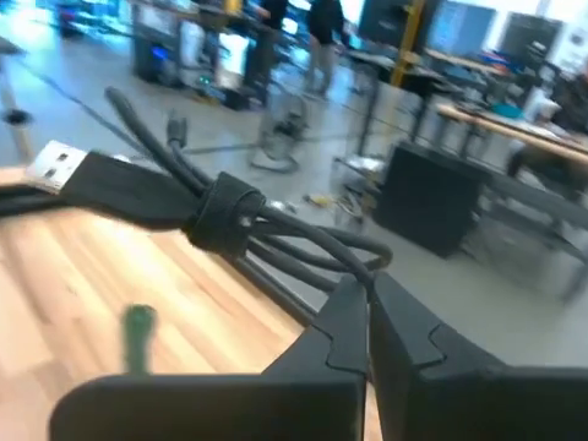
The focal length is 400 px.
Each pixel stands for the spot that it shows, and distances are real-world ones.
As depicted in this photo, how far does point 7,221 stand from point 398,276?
1927 mm

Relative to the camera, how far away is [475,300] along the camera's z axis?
2.133 meters

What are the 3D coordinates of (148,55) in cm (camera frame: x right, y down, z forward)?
(-168.9, -193.1, 479.9)

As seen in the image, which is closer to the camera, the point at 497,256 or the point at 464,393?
the point at 464,393

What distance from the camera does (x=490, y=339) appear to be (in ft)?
6.129

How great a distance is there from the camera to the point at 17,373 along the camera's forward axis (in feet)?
1.350

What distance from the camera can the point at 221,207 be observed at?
119mm

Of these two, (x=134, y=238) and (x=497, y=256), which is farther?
(x=497, y=256)

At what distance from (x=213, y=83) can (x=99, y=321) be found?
179.59 inches

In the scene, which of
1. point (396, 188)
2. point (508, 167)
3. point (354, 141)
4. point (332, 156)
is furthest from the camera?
point (354, 141)

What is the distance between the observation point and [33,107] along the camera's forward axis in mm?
3516

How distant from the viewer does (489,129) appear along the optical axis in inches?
92.24

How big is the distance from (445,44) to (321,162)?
2.857 meters

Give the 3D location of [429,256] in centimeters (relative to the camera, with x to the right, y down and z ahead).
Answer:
(87.0, 23.2, 248.3)

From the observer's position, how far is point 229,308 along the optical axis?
1.778ft

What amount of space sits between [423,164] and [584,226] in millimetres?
986

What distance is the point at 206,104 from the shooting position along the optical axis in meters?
4.549

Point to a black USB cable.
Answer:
(222, 210)
